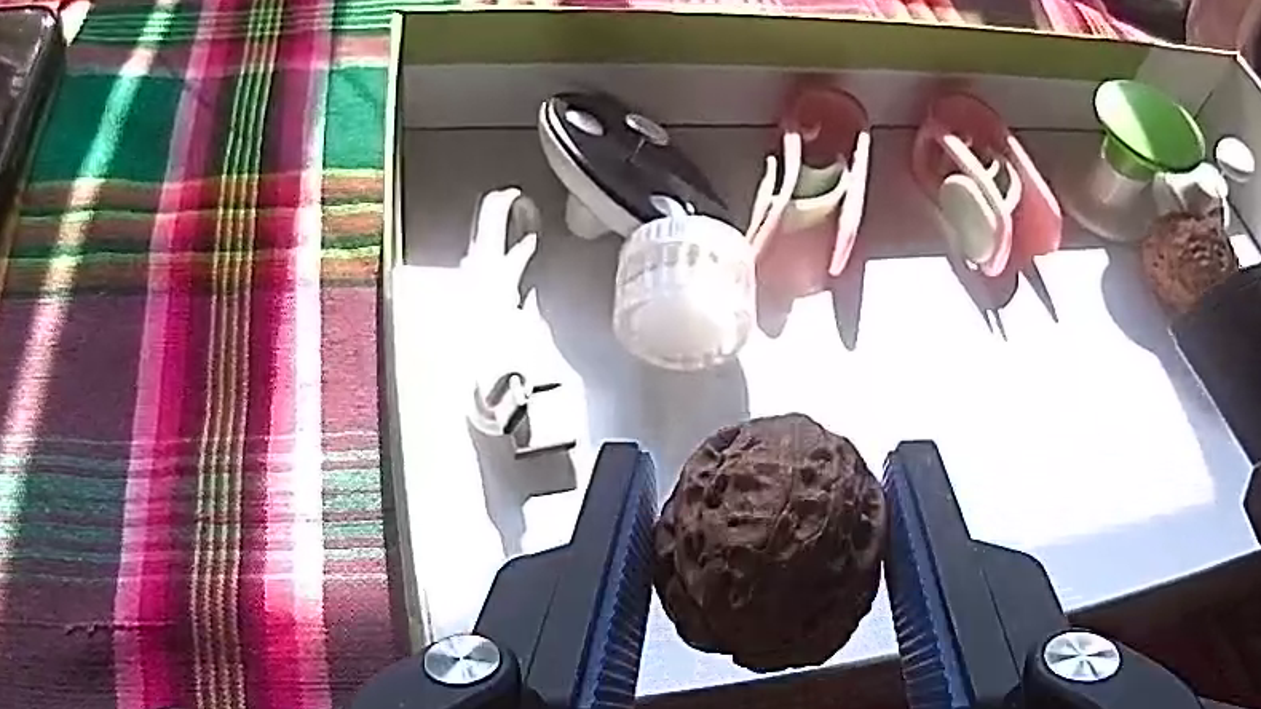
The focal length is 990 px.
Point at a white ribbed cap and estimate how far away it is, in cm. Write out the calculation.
Position in the image: (683, 289)
Opposite edges: (683, 213), (683, 371)
Span in the image = 371 - 213 = 158 px
Physical span: about 3.1 cm
Distance = focal length * physical span / span in the image = 990 * 3.1 / 158 = 19.4 cm
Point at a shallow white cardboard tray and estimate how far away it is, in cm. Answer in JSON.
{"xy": [1087, 534], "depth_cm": 19.3}
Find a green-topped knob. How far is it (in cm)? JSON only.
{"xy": [1143, 134], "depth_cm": 24.2}
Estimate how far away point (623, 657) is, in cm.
8.9
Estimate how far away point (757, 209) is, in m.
0.215
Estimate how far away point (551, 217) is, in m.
0.214
